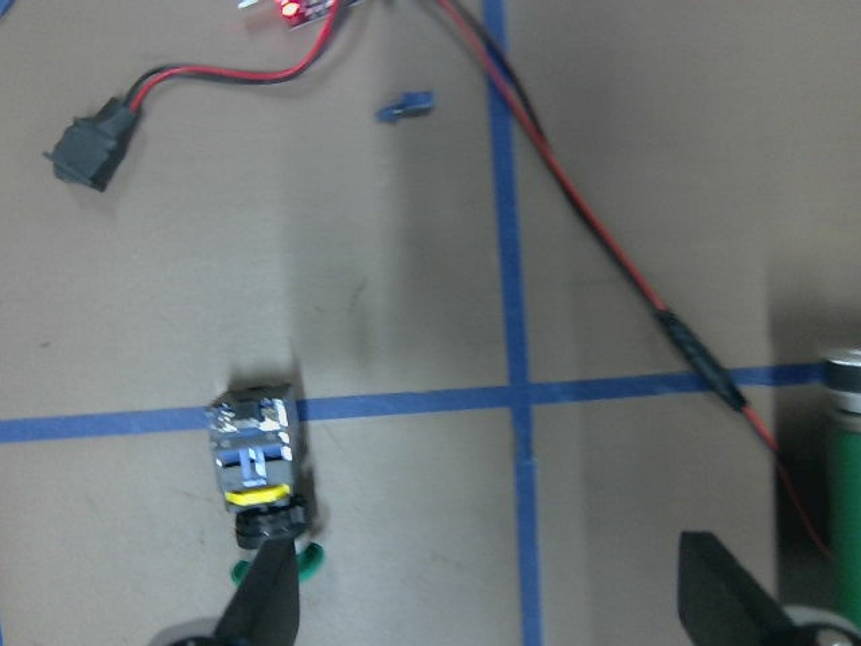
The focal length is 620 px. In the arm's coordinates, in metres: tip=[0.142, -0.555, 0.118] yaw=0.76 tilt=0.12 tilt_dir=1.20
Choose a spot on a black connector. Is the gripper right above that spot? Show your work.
Black connector: pixel (90, 148)
Spot straight below the gripper: (435, 434)
Gap right in the picture ≈ -0.135 m
Gap up in the picture ≈ 0.125 m
Picture right, in the arm's axes = (cos(yaw), sin(yaw)) = (cos(0.76), sin(0.76)) = (0.725, 0.689)
Picture up, in the arm's axes = (-sin(yaw), cos(yaw)) = (-0.689, 0.725)
Move = gap right × picture right + gap up × picture up = -0.135 × (0.725, 0.689) + 0.125 × (-0.689, 0.725) = (-0.184, -0.002) m
New position = tip + move = (0.142, -0.555) + (-0.184, -0.002) = (-0.042, -0.557) m
Distance to move = √((-0.184)² + (-0.002)²) = 0.184 m
Lined up (within 0.02 m)? 0.184 ≥ 0.02, so no
